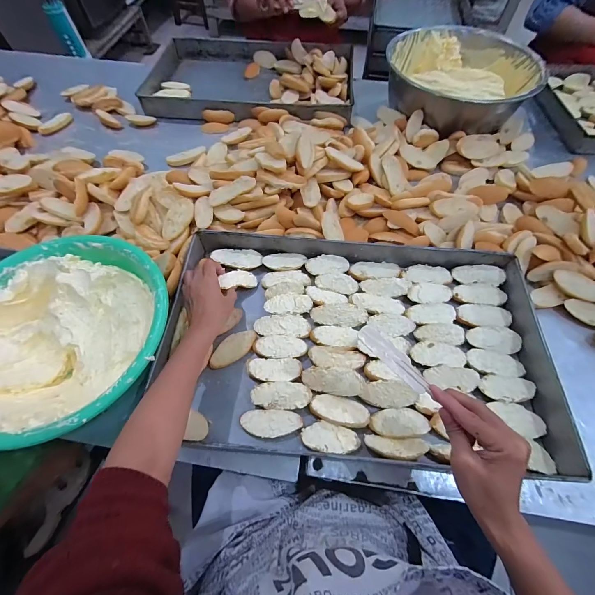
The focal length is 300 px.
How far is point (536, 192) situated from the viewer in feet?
2.13

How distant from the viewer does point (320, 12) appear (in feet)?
2.56

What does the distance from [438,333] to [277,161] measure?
45.0 centimetres

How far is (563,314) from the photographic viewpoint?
0.55m

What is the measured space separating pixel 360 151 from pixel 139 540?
2.385 ft

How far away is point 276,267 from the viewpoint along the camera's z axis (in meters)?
0.57

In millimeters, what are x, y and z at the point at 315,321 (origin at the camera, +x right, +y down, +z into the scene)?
(32, 43, 525)

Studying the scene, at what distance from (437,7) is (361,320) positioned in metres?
1.48

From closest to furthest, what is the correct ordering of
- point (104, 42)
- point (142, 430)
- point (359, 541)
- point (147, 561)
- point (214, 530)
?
1. point (147, 561)
2. point (142, 430)
3. point (359, 541)
4. point (214, 530)
5. point (104, 42)

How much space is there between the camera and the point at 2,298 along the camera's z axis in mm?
452

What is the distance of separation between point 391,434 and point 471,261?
35.5cm

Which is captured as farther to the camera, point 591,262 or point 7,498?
point 591,262

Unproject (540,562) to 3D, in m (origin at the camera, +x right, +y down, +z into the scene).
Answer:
(0.222, 0.242, 0.271)

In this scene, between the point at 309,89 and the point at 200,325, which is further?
the point at 309,89

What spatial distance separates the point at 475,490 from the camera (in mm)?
290

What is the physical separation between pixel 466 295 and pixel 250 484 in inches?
19.51

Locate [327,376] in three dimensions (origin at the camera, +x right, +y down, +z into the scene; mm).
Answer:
(47, 125, 469)

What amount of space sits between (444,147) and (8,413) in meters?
0.94

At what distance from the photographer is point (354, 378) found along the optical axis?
18.20 inches

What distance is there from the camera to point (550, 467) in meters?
0.42

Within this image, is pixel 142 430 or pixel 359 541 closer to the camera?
pixel 142 430

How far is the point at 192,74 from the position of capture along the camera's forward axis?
0.94 m

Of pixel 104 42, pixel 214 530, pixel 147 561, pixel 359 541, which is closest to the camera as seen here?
pixel 147 561
